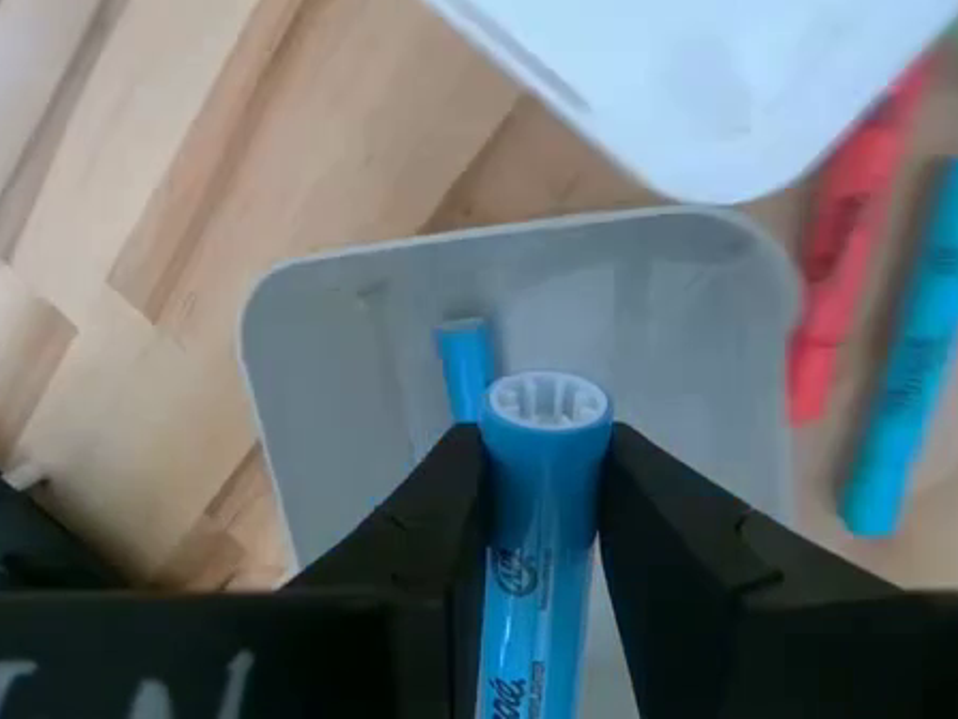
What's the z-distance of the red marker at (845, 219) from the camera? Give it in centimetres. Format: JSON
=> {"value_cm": 19.7}
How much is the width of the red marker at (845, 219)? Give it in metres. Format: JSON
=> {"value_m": 0.017}
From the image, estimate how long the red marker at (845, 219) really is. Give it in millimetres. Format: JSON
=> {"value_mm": 91}
